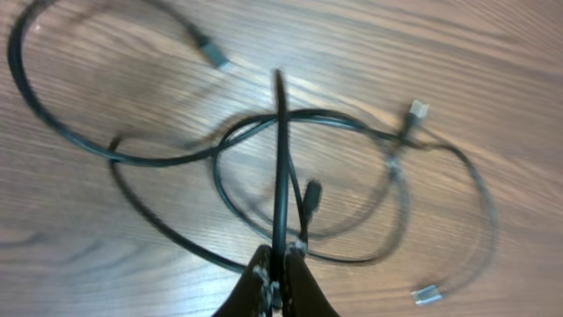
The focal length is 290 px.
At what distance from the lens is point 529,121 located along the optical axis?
328 millimetres

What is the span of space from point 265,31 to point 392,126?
0.484ft

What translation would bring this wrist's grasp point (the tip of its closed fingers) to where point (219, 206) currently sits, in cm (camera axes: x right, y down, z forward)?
(-5.2, 0.6, 14.5)

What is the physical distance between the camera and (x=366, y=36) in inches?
9.95

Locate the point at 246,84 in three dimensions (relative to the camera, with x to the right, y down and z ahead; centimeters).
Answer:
(-2.9, -5.9, 23.0)

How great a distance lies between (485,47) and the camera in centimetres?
29.3

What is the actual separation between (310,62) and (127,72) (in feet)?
0.47

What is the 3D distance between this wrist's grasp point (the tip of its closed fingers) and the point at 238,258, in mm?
171

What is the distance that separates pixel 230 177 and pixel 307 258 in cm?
11.0

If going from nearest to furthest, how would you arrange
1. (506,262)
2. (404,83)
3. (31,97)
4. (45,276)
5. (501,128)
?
(31,97) → (45,276) → (404,83) → (501,128) → (506,262)

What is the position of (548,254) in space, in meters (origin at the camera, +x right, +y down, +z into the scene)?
(0.355, 0.127, 0.379)

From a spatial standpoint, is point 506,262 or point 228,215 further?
point 506,262

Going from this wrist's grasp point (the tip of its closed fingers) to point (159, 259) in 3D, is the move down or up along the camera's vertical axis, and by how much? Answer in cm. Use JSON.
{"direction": "down", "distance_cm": 4.8}

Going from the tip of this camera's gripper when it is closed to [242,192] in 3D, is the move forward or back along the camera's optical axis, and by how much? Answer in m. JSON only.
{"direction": "forward", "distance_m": 0.148}

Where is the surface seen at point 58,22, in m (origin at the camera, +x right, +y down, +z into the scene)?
(-0.149, -0.091, 0.188)

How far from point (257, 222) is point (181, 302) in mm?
94

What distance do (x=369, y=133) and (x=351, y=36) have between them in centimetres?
8.8

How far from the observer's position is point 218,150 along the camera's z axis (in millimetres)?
231

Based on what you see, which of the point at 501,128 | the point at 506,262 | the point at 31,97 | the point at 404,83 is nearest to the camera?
the point at 31,97

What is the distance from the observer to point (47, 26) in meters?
0.19

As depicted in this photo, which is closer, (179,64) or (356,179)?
(179,64)

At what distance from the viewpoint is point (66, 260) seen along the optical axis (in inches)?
8.40

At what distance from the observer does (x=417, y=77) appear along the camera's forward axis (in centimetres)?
27.5

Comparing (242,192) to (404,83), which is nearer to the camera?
(242,192)

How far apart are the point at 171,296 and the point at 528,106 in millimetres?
423

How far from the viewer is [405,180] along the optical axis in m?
0.29

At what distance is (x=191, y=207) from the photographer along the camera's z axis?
23.3 centimetres
